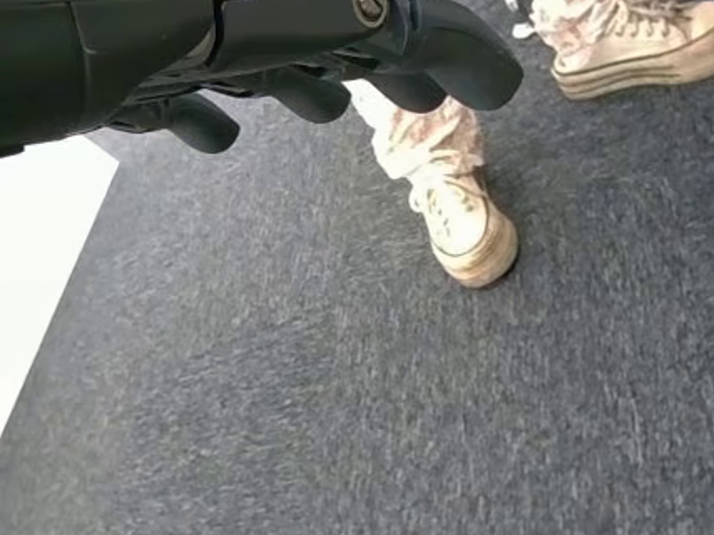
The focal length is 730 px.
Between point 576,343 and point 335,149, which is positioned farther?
point 335,149

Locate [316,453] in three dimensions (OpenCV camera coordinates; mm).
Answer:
(-54, 245, 949)

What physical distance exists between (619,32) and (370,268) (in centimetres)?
45.1

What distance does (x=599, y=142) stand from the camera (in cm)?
91.7

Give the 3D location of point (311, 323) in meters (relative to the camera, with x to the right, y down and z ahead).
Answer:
(-0.071, 0.086, 1.114)

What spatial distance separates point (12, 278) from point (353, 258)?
1.149 metres

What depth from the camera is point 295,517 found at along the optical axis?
0.911 m

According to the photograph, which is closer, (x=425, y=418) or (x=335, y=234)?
(x=425, y=418)

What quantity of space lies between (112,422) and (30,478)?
0.898 ft

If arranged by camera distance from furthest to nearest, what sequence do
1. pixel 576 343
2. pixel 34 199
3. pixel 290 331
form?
pixel 34 199, pixel 290 331, pixel 576 343

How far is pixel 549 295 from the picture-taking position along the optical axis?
2.758ft

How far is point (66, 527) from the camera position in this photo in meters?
1.264

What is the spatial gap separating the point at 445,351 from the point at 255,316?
0.435 metres

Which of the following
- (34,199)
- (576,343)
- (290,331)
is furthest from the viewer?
(34,199)

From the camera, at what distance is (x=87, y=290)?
182.7 centimetres

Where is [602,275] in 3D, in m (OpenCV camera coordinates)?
(0.263, 0.008, 0.806)

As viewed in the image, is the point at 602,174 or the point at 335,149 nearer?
the point at 602,174

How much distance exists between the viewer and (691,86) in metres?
0.873

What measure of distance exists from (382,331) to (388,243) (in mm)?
159

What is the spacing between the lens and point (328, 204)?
49.83 inches

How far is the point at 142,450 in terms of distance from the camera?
1.236 meters

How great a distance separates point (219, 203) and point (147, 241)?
26.9 centimetres

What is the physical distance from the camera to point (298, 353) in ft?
3.585
